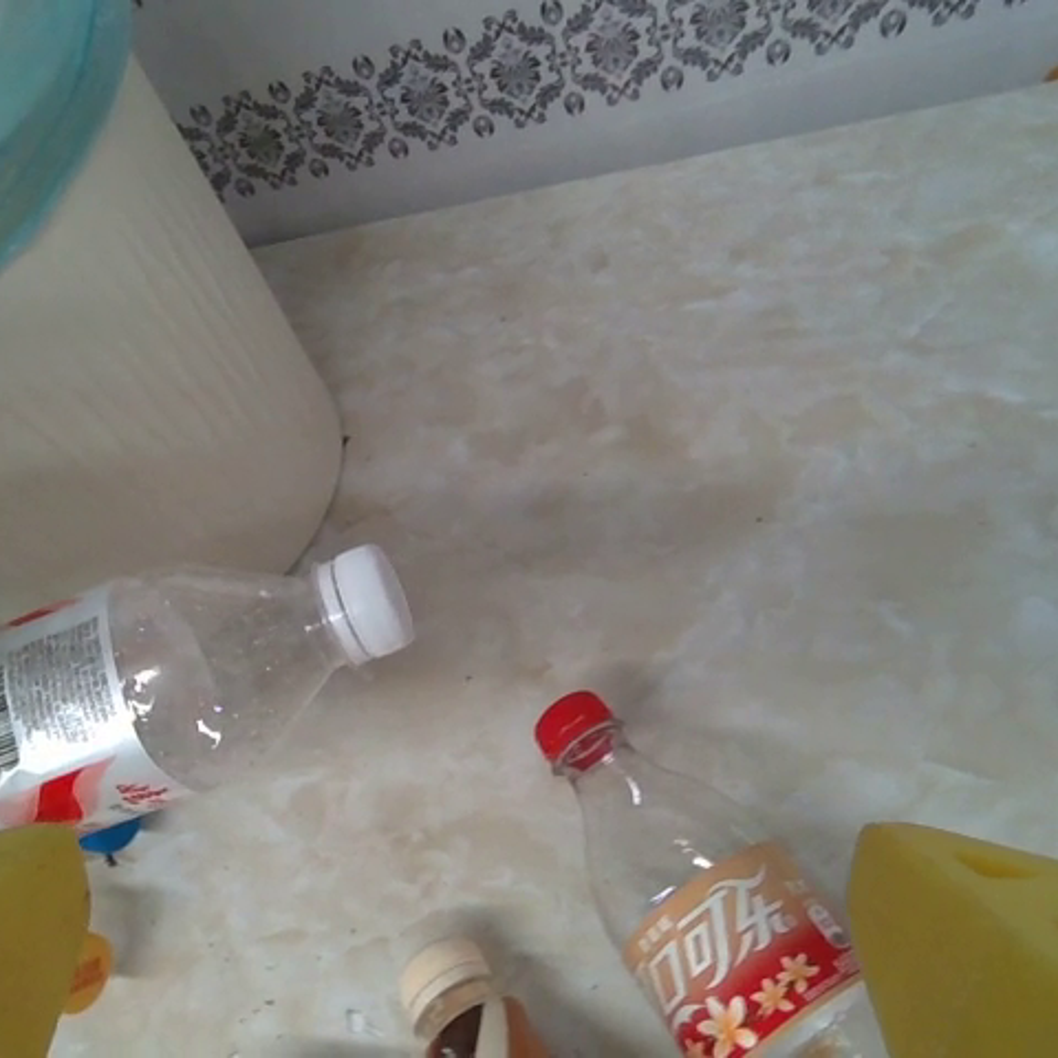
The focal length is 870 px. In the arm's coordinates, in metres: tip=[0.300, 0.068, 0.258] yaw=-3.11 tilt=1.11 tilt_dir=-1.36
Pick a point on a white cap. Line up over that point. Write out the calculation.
White cap: pixel (362, 596)
Where the gripper would land: (701, 1045)
Offset right in the picture ≈ -0.063 m
Offset up in the picture ≈ 0.101 m
Picture right, in the arm's axes = (cos(yaw), sin(yaw)) = (cos(-3.11), sin(-3.11)) = (-1.000, -0.032)
Picture up, in the arm's axes = (-sin(yaw), cos(yaw)) = (0.032, -1.000)
Move = offset right × picture right + offset up × picture up = -0.063 × (-1.000, -0.032) + 0.101 × (0.032, -1.000) = (0.066, -0.099) m
Goal = tip + move = (0.300, 0.068) + (0.066, -0.099) = (0.366, -0.031) m
Length of the move = √(0.066² + (-0.099)²) = 0.119 m
Already lined up (within 0.02 m)? 0.119 ≥ 0.02, so no
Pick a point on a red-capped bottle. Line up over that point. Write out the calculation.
Red-capped bottle: pixel (735, 946)
Where the gripper would land: (701, 1045)
Offset right in the picture ≈ 0.014 m
Offset up in the picture ≈ 0.024 m
Picture right, in the arm's axes = (cos(yaw), sin(yaw)) = (cos(-3.11), sin(-3.11)) = (-1.000, -0.032)
Picture up, in the arm's axes = (-sin(yaw), cos(yaw)) = (0.032, -1.000)
Move = offset right × picture right + offset up × picture up = 0.014 × (-1.000, -0.032) + 0.024 × (0.032, -1.000) = (-0.013, -0.024) m
Goal = tip + move = (0.300, 0.068) + (-0.013, -0.024) = (0.287, 0.044) m
Length of the move = √((-0.013)² + (-0.024)²) = 0.027 m
Already lined up (within 0.02 m)? 0.027 ≥ 0.02, so no
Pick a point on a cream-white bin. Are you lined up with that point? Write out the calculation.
Cream-white bin: pixel (117, 413)
Where the gripper would land: (701, 1045)
Offset right in the picture ≈ -0.177 m
Offset up in the picture ≈ 0.213 m
Picture right, in the arm's axes = (cos(yaw), sin(yaw)) = (cos(-3.11), sin(-3.11)) = (-1.000, -0.032)
Picture up, in the arm's axes = (-sin(yaw), cos(yaw)) = (0.032, -1.000)
Move = offset right × picture right + offset up × picture up = -0.177 × (-1.000, -0.032) + 0.213 × (0.032, -1.000) = (0.184, -0.207) m
Goal = tip + move = (0.300, 0.068) + (0.184, -0.207) = (0.484, -0.139) m
Length of the move = √(0.184² + (-0.207)²) = 0.277 m
Lined up (within 0.02 m)? 0.277 ≥ 0.02, so no
